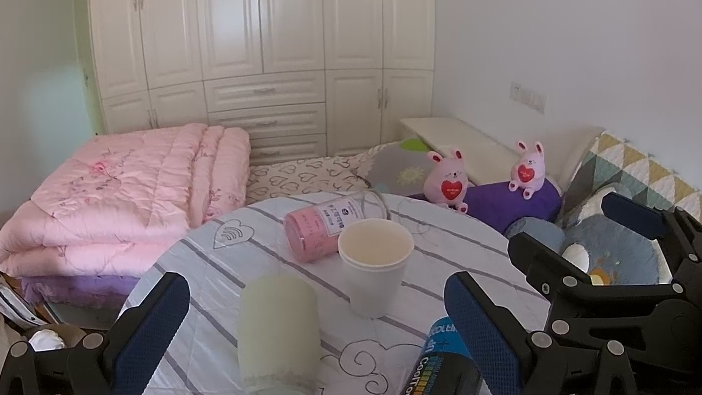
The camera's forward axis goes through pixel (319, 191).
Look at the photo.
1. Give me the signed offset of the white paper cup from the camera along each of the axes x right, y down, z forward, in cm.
5.6, 5.7, 27.8
